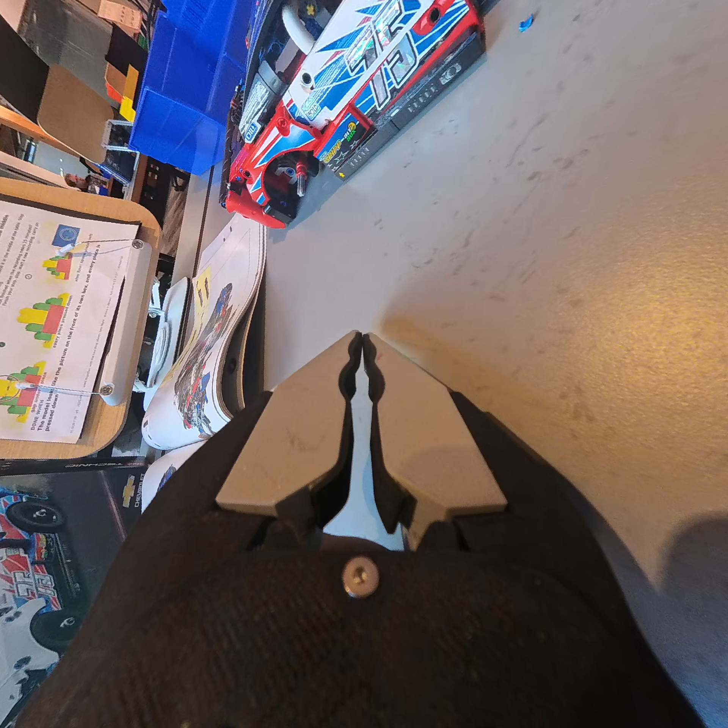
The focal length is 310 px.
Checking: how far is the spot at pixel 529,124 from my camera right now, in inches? About 4.6 in.
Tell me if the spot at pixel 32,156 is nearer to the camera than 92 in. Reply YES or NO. NO.
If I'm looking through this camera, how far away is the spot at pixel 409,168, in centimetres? About 16.0 cm.
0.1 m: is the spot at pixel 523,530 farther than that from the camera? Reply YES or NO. NO.
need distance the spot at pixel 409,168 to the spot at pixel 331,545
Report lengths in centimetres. About 19.7 cm.
